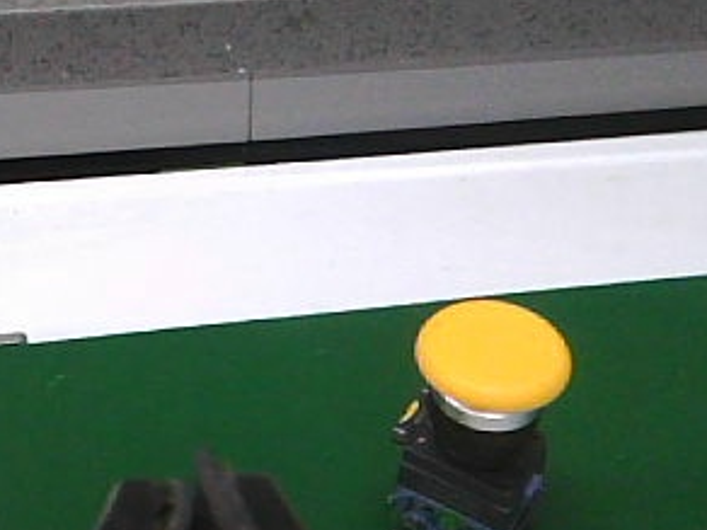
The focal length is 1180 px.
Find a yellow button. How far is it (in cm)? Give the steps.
Location: (492, 354)
Edge pixels: (417, 356), (570, 356)
Size in the image = 570 - 417 = 153 px
True size ~ 3.9 cm
Depth = focal length * true size / size in the image = 1180 * 3.9 / 153 = 30.1 cm
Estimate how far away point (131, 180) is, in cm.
59.9
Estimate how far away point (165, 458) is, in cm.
37.6
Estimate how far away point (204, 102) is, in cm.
58.7
